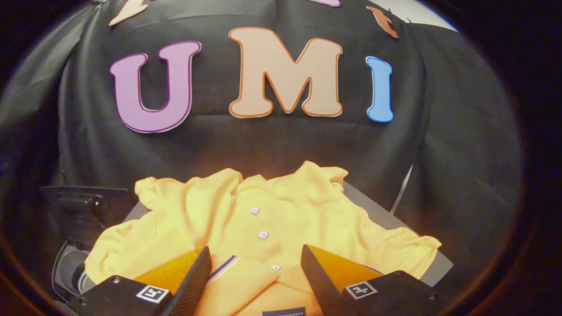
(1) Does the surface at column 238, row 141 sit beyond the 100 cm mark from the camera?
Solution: no
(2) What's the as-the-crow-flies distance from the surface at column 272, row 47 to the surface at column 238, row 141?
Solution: 33.6 cm
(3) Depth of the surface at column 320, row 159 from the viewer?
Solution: 61.0 cm
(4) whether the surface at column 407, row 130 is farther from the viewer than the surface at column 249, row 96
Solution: yes
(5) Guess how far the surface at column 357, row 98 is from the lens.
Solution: 55.4 cm
